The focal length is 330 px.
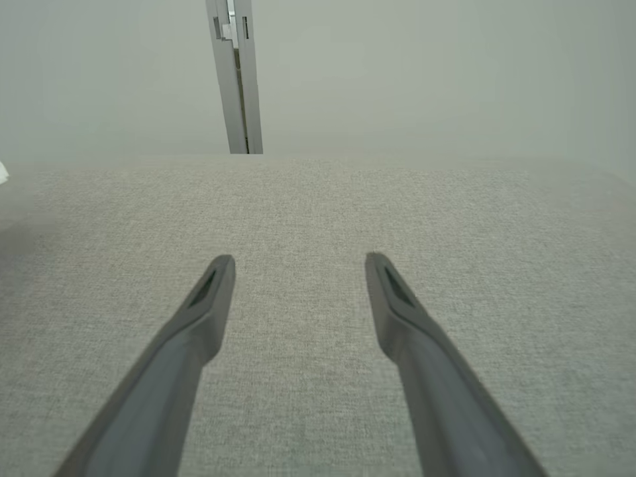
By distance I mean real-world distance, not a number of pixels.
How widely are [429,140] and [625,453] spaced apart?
0.641 m

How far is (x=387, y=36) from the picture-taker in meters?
0.593

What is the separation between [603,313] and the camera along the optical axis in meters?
0.219

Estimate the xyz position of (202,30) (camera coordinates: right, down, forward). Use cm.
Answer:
(-21.4, -38.5, 57.8)

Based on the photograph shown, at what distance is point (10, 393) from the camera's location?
15.4cm

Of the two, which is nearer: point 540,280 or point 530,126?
point 540,280

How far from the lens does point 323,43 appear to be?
1.961 feet

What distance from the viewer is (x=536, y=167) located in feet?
1.313

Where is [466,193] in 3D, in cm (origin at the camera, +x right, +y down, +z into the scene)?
(14.2, -4.3, 33.0)

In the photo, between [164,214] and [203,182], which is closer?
[164,214]

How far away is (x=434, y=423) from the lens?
0.212 ft

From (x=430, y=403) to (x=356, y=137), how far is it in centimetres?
68.7

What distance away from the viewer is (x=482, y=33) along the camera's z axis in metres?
0.593

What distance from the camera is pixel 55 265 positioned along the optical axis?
0.736 ft

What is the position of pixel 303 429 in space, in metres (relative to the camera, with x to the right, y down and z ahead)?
(-0.007, 0.090, 0.153)

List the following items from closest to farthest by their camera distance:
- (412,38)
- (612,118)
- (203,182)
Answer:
1. (203,182)
2. (412,38)
3. (612,118)

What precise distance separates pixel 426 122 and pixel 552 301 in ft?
1.791

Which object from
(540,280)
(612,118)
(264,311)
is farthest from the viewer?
(612,118)

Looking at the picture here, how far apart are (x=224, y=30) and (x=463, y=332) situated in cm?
63.6

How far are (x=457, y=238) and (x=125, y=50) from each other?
2.252ft

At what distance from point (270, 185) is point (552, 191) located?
286 mm

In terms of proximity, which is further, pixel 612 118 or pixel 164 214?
pixel 612 118

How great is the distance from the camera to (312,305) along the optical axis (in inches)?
8.17
